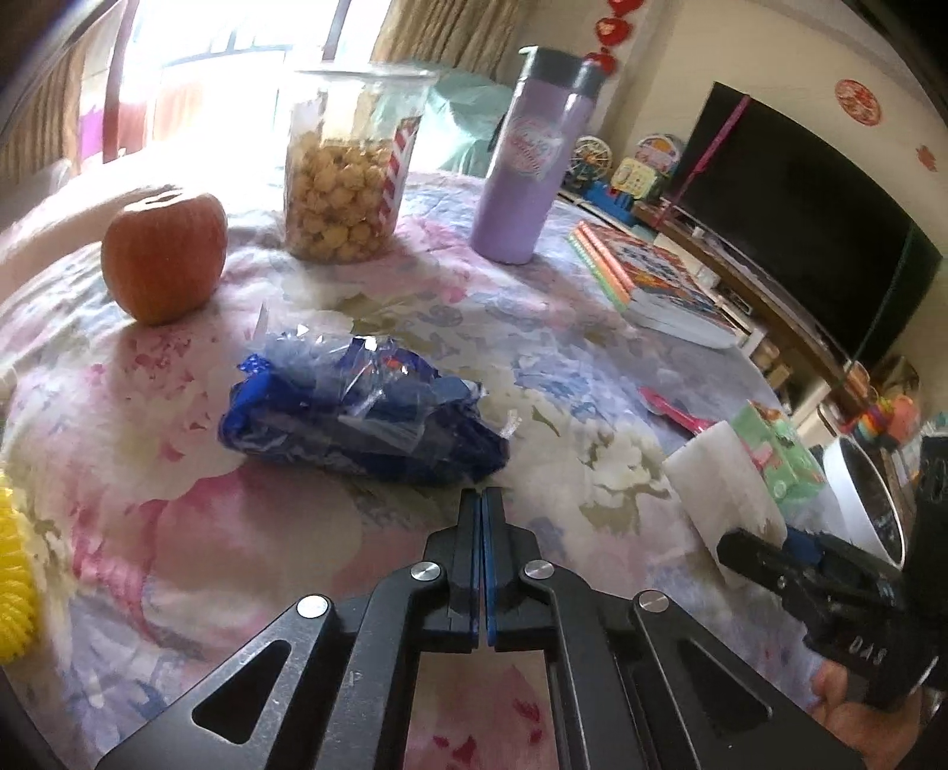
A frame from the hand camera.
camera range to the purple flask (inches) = 8.9
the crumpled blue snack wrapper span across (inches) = 2.0
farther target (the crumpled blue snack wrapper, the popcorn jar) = popcorn jar
